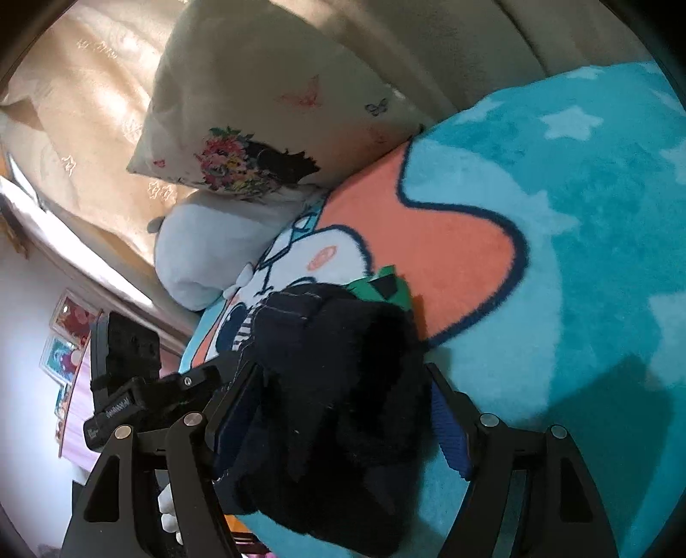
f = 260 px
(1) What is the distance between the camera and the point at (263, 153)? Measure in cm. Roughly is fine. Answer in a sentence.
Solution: From the lens, the point at (263, 153) is about 26 cm away.
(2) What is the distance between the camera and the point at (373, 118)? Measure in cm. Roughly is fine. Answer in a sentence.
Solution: From the lens, the point at (373, 118) is about 24 cm away.
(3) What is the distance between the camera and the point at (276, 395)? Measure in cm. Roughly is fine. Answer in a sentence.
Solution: From the lens, the point at (276, 395) is about 11 cm away.
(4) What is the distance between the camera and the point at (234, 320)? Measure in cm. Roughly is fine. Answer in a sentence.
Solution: From the lens, the point at (234, 320) is about 38 cm away.
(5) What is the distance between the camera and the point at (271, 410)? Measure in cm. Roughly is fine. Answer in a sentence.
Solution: From the lens, the point at (271, 410) is about 11 cm away.
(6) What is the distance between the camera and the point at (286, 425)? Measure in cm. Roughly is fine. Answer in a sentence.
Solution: From the lens, the point at (286, 425) is about 10 cm away.
